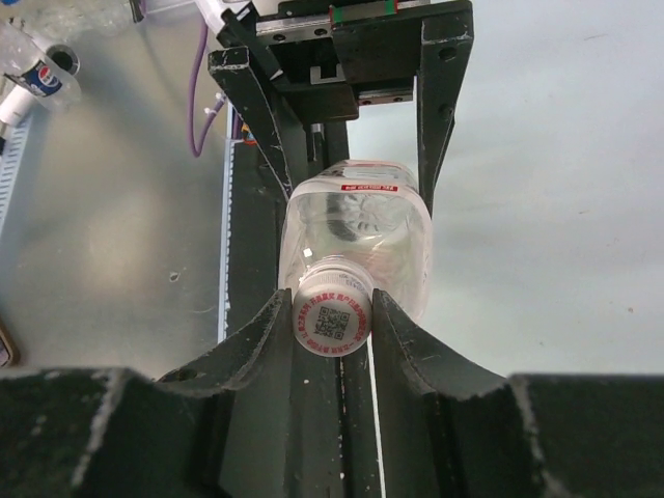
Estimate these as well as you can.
Q: Estimate the distance between the camera and pixel [611, 282]. Answer in inches.
A: 15.0
Q: Estimate the distance between the camera and pixel [328, 340]. Answer in inches.
A: 5.7
Q: Using depth, how far is pixel [611, 282] from pixel [73, 293] in inches?
A: 23.8
Q: Judge whether pixel [383, 106] lies more than 30 inches away from the camera. Yes or no?
A: no
